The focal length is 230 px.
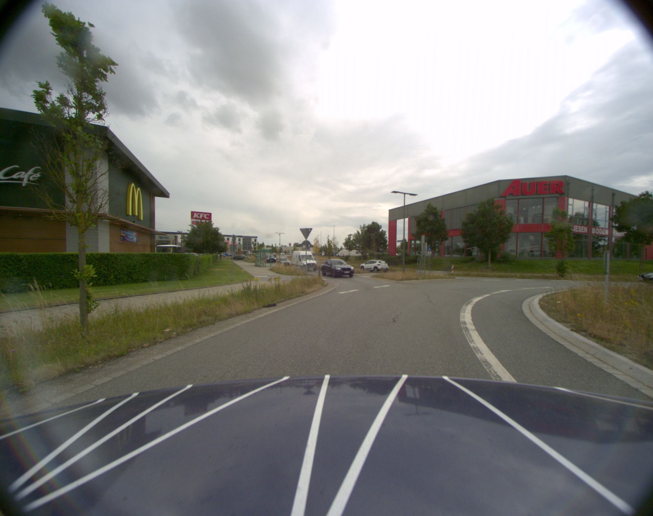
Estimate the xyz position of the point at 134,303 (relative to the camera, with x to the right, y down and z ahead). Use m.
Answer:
(-6.78, 1.51, 8.05)

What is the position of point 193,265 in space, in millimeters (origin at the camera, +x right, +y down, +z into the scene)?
(-9264, 360, 15766)

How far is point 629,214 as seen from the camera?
76.4 feet

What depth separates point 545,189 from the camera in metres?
29.7

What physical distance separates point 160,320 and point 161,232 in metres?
26.1

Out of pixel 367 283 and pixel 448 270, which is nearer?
pixel 367 283

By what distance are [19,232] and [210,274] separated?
10.8 metres

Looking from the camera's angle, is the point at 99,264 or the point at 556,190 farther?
the point at 556,190

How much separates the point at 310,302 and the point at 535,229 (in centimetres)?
3569

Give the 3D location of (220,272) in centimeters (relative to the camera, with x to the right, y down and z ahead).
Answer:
(-1021, 117, 2174)

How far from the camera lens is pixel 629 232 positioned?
23448mm

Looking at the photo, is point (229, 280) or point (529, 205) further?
point (529, 205)

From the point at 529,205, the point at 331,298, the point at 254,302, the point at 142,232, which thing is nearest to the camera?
the point at 254,302

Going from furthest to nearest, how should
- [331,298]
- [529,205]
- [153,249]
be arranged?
[529,205], [153,249], [331,298]

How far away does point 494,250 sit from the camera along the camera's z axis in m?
29.3

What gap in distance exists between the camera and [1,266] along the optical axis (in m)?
8.50

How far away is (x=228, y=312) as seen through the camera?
6.65 meters

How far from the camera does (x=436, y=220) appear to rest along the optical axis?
3177 centimetres

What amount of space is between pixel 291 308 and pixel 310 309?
25.9 inches

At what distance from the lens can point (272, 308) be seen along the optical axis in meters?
7.46

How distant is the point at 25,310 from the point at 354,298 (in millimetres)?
10155

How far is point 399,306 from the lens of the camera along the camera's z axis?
777cm

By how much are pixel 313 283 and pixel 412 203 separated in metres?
38.4
